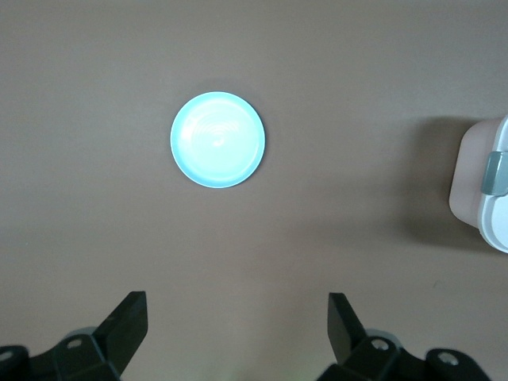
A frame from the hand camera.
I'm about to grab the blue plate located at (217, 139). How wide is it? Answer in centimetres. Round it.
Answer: about 19 centimetres
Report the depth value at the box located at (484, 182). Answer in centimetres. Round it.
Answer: about 46 centimetres
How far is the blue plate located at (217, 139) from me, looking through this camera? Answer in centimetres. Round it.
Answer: about 61 centimetres
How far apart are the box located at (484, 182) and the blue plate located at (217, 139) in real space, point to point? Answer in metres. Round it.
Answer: about 0.46 metres
